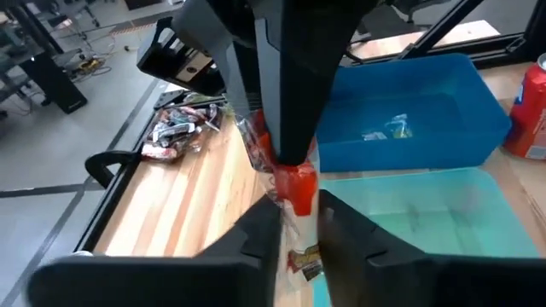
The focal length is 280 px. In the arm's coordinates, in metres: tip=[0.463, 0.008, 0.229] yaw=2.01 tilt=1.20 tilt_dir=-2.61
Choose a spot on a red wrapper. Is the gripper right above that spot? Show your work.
Red wrapper: at (299, 189)
Going straight down, the gripper lands at: (300, 204)
Error right in the image ≈ 0.001 m
Error up in the image ≈ -0.006 m (as if seen from straight overhead; perspective puts the point's pixel above the landing spot)
Image right, in the arm's axes = (cos(yaw), sin(yaw)) = (cos(2.01), sin(2.01)) = (-0.425, 0.905)
Image up, in the arm's axes = (-sin(yaw), cos(yaw)) = (-0.905, -0.425)
Move = error right × image right + error up × image up = 0.001 × (-0.425, 0.905) + (-0.006) × (-0.905, -0.425) = (0.005, 0.003) m
New position = tip + move = (0.463, 0.008) + (0.005, 0.003) = (0.468, 0.011) m
Length of the move = √(0.005² + 0.003²) = 0.006 m
Lined up (within 0.02 m)? 0.006 < 0.02, so yes
